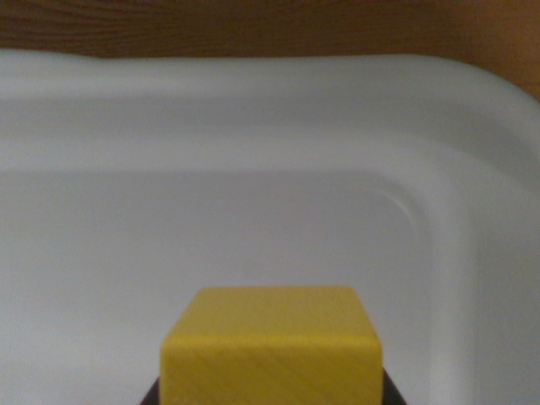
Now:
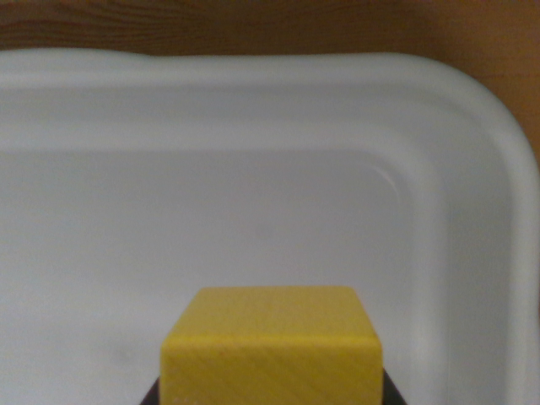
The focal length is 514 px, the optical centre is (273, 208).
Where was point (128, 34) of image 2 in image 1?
[90, 31]
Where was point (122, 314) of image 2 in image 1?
[82, 368]
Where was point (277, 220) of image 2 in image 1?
[268, 256]
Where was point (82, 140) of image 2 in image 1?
[32, 159]
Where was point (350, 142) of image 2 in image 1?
[357, 162]
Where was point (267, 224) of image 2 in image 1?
[257, 261]
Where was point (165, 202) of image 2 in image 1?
[133, 234]
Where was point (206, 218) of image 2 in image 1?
[182, 254]
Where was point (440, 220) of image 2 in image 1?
[466, 258]
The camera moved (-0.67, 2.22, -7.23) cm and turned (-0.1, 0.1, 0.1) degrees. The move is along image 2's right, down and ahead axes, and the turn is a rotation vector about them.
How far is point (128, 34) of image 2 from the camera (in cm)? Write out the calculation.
Same point in image 1: (90, 31)
Lens distortion: small
Corrected for the turn = (90, 31) rotated by (0.1, -0.1, -0.1) degrees = (89, 30)
Disparity in x = 89 - 128 = -39 px
Pixels from centre = 89 - 273 = -184 px
Depth = (focal length · move right - pixels from centre · move ahead) / disparity = (514 · (-0.67) - (-184) · (-7.23)) / (-39) = (-344.38 - 1330.32) / (-39) = -1674.7 / (-39) = 42.9 cm
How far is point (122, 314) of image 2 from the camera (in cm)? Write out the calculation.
Same point in image 1: (82, 368)
Lens distortion: small
Corrected for the turn = (82, 368) rotated by (0.1, -0.1, -0.1) degrees = (81, 367)
Disparity in y = 367 - 314 = 53 px
Pixels from centre = 367 - 208 = 159 px
Depth = (focal length · move down - pixels from centre · move ahead) / disparity = (514 · 2.22 - 159 · (-7.23)) / 53 = (1141.08 - (-1149.57)) / 53 = 2290.65 / 53 = 43.2 cm
